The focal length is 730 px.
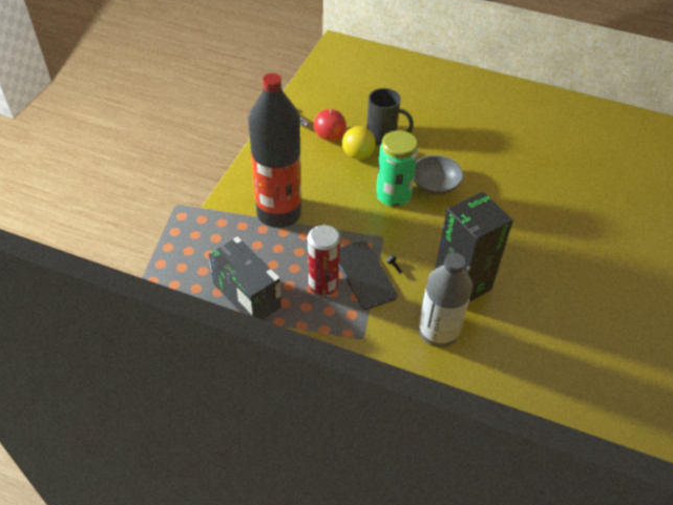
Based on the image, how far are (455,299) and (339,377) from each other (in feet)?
2.029

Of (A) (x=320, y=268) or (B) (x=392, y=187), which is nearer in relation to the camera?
(A) (x=320, y=268)

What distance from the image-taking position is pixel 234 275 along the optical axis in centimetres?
120.7

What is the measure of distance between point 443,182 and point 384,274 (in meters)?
0.273

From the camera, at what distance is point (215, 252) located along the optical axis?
4.061 feet

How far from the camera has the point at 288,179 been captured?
1.299 metres

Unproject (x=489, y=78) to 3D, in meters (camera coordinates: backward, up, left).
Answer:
(-1.701, 0.403, -0.355)

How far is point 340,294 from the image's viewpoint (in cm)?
129.3

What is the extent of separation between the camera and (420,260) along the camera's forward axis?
4.419ft

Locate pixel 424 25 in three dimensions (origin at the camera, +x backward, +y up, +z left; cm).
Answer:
(-170.2, 52.5, -20.4)

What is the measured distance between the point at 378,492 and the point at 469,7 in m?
1.254

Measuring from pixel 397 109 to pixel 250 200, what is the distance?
35.0cm

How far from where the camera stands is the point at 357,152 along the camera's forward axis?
147.5 cm

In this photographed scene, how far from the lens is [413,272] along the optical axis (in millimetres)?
1329

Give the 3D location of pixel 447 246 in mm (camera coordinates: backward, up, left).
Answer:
(-1224, 10, -185)

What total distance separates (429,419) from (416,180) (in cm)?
97.3

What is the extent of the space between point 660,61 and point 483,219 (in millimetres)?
692

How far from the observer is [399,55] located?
1.751 metres

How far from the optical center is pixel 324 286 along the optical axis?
1.264 meters
